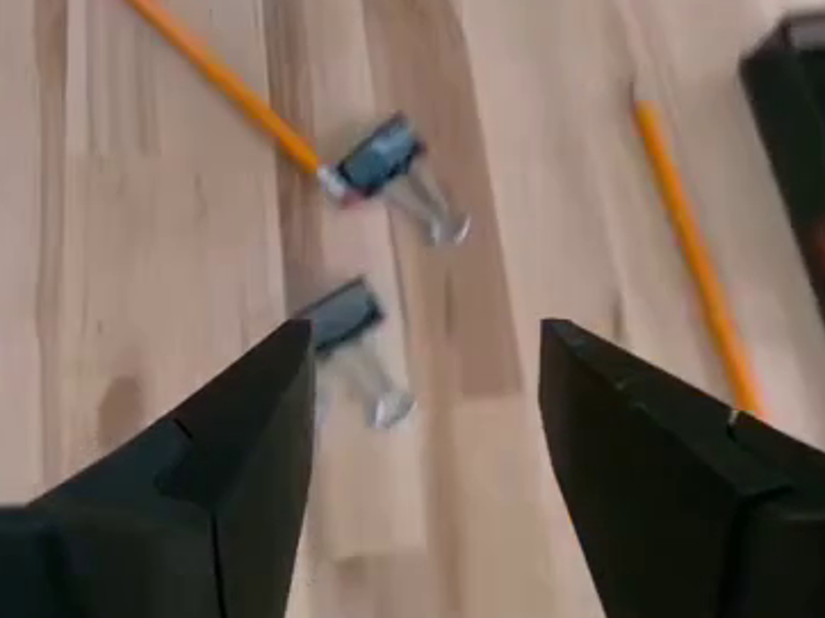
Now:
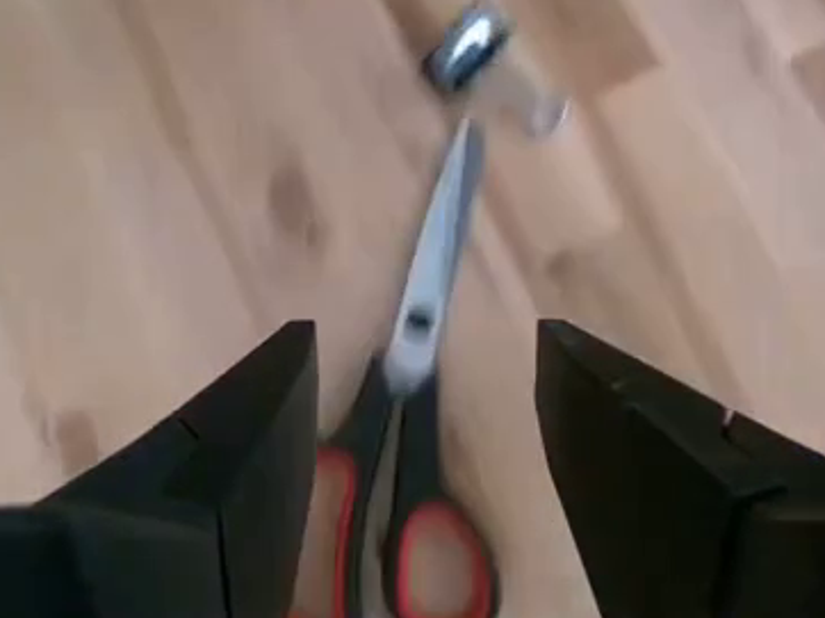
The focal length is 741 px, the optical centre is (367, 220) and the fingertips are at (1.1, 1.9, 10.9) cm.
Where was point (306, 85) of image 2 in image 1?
[180, 298]
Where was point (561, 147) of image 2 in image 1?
[396, 450]
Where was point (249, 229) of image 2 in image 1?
[74, 418]
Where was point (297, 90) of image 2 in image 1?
[170, 300]
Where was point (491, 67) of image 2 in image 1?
[358, 340]
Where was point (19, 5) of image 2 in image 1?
out of view
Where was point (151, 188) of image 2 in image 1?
[2, 349]
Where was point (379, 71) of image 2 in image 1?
[252, 308]
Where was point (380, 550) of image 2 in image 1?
out of view
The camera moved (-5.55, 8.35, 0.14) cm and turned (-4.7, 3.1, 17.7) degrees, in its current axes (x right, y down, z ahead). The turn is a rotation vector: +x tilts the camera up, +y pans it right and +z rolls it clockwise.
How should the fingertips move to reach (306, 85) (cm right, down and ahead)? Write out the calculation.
Same point in image 1: (180, 298)
Lens distortion: small
Corrected for the turn = (180, 298) rotated by (4.7, -3.1, -17.7) degrees = (163, 298)
Parallax in y = 298 - 85 = 213 px
Pixels from centre = 298 - 220 = 78 px
Depth = (focal length · move down - pixels from centre · move ahead) / parallax = (741 · 8.35 - 78 · 0.14) / 213 = (6187.35 - 10.92) / 213 = 6176.43 / 213 = 29.0 cm
Right of the camera = (x - centre x) · depth / focal length = (306 - 367) · 29.0 / 741 = -2.4 cm
Down from the camera = (y - centre y) · depth / focal length = (85 - 220) · 29.0 / 741 = -5.3 cm
From the fingertips = (right, down, depth) - fingertips = (-2.4, -5.3, 29.0) - (1.1, 1.9, 10.9) = (-3.5, -7.2, 18.1) cm
Is that point where the fingertips would close? no
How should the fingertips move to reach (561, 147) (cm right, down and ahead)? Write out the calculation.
Same point in image 1: (396, 450)
Lens distortion: small
Corrected for the turn = (396, 450) rotated by (4.7, -3.1, -17.7) degrees = (414, 372)
Parallax in y = 372 - 147 = 225 px
Pixels from centre = 372 - 220 = 152 px
Depth = (focal length · move down - pixels from centre · move ahead) / parallax = (741 · 8.35 - 152 · 0.14) / 225 = (6187.35 - 21.28) / 225 = 6166.07 / 225 = 27.4 cm
Right of the camera = (x - centre x) · depth / focal length = (561 - 367) · 27.4 / 741 = 7.2 cm
Down from the camera = (y - centre y) · depth / focal length = (147 - 220) · 27.4 / 741 = -2.7 cm
From the fingertips = (right, down, depth) - fingertips = (7.2, -2.7, 27.4) - (1.1, 1.9, 10.9) = (6.1, -4.6, 16.5) cm
Is that point where the fingertips would close? no
